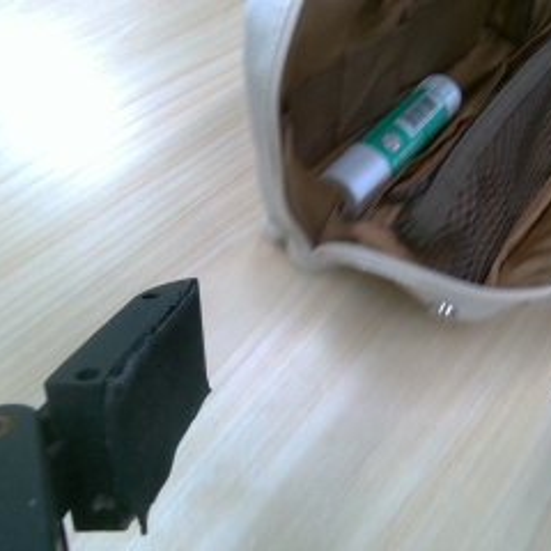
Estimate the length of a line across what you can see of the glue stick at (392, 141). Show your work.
Real size ≈ 2.2 cm
Edges: (376, 125), (409, 157)
Apparent size = sqrt((409 - 376)^2 + (157 - 125)^2) = 46 px
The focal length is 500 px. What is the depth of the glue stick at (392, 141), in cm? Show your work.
Distance = focal length * real size / apparent size = 500 * 2.2 / 46 = 23.9 cm
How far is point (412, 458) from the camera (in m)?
0.177
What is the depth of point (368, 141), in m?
0.232
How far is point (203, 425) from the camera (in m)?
0.179
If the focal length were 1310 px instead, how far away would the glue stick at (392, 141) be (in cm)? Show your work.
Distance = focal length * real size / apparent size = 1310 * 2.2 / 46 = 62.7 cm
